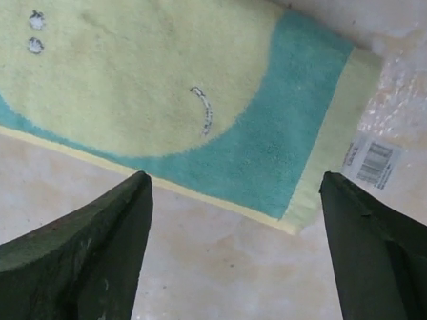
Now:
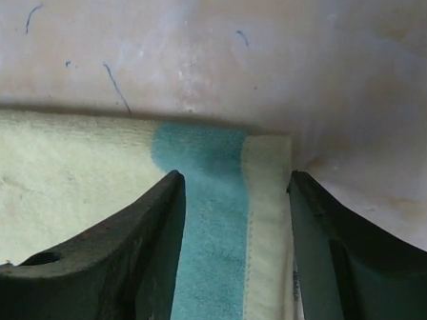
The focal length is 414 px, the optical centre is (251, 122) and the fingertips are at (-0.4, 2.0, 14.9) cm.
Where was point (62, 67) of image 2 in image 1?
out of view
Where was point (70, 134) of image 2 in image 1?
out of view
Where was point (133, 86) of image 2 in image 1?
out of view
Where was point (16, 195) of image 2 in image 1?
[91, 35]
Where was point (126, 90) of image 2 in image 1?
out of view
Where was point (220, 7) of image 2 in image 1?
out of view
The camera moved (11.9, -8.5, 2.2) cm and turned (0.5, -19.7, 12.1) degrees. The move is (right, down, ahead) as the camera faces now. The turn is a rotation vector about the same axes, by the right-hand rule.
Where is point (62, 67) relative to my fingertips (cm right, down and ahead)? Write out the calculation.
In image 1: out of view, so can't triangulate
Depth by eye ~ 19.1 cm
Right of the camera = (x - centre x) * depth / focal length = (62 - 251) * 19.1 / 414 = -8.7 cm
Down from the camera = (y - centre y) * depth / focal length = (67 - 122) * 19.1 / 414 = -2.5 cm
Offset = (right, down, depth) - fingertips = (-8.7, -2.5, 19.1) - (-0.4, 2.0, 14.9) = (-8.3, -4.5, 4.2) cm
Between the fingers? no
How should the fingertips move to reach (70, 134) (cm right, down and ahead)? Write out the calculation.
In image 1: out of view, so can't triangulate
Depth by eye ~ 19.5 cm
Right of the camera = (x - centre x) * depth / focal length = (70 - 251) * 19.5 / 414 = -8.5 cm
Down from the camera = (y - centre y) * depth / focal length = (134 - 122) * 19.5 / 414 = 0.6 cm
Offset = (right, down, depth) - fingertips = (-8.5, 0.6, 19.5) - (-0.4, 2.0, 14.9) = (-8.1, -1.4, 4.6) cm
Between the fingers? no
